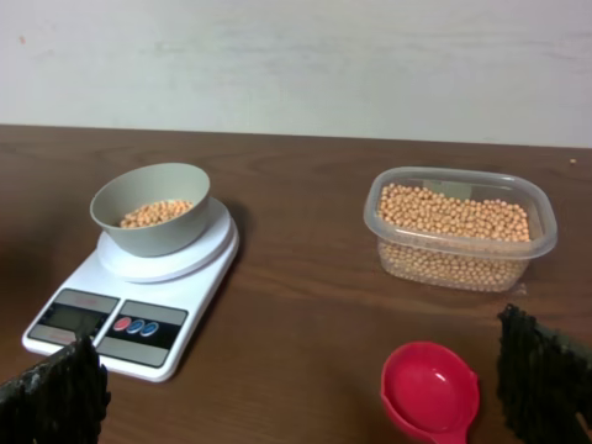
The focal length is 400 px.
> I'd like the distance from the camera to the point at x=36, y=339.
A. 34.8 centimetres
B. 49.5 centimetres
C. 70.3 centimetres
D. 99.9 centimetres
A. 34.8 centimetres
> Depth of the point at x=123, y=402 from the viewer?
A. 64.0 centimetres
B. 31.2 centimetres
B. 31.2 centimetres
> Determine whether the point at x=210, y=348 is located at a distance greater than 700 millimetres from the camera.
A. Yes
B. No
B. No
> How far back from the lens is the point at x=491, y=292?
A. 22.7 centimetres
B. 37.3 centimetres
B. 37.3 centimetres
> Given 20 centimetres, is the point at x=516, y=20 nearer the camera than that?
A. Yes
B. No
B. No
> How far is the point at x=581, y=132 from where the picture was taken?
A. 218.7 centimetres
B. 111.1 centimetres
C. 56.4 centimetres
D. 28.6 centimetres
C. 56.4 centimetres
